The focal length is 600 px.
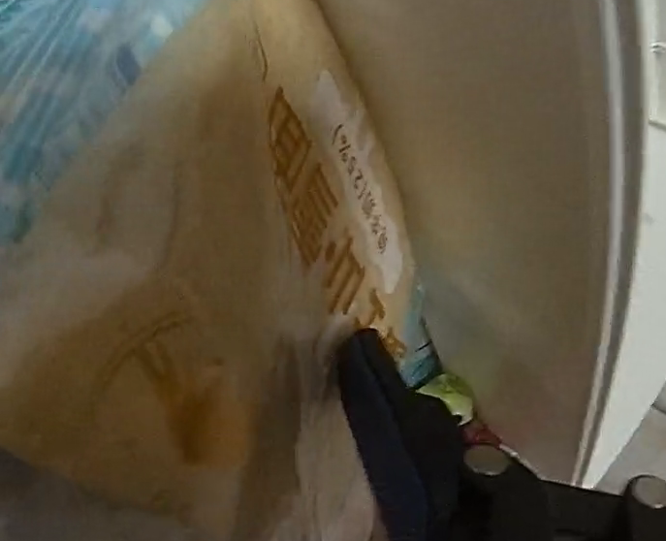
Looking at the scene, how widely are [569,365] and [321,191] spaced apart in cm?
8.3

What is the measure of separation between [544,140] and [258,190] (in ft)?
0.164

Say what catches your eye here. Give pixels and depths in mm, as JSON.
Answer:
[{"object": "white bin", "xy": [491, 19], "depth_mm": 79}]

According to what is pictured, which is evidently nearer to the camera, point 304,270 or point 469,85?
point 469,85

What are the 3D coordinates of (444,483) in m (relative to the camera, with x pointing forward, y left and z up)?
(0.085, -0.018, -0.032)

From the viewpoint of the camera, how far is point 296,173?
109 mm

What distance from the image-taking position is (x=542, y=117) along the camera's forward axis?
0.290ft

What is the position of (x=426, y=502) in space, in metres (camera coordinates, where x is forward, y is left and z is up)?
(0.083, -0.015, -0.034)

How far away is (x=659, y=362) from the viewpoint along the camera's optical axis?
274mm

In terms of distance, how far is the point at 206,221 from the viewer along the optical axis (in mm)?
98

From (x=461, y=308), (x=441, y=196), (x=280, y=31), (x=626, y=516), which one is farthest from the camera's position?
(x=461, y=308)

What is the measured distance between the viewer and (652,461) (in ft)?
1.269

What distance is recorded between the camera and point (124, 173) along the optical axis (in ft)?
0.297

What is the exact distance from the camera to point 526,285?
13.6cm

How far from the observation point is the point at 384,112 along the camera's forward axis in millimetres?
128

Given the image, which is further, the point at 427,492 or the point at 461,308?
the point at 461,308
